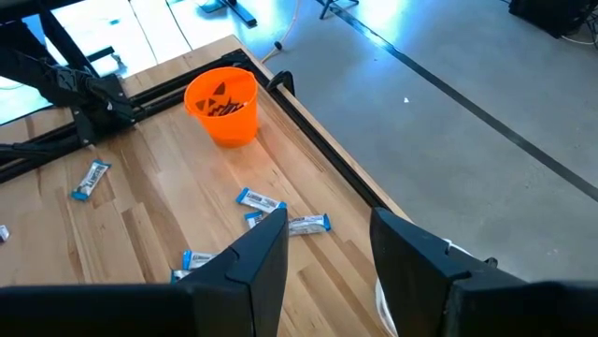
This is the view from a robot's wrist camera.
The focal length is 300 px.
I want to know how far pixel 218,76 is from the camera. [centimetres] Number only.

65.8

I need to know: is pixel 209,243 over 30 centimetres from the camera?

yes

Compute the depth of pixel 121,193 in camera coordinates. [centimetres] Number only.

61.7

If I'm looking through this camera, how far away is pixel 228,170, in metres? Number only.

0.639

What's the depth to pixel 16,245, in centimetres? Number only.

56.1

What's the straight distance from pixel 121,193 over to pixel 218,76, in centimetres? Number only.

31.6

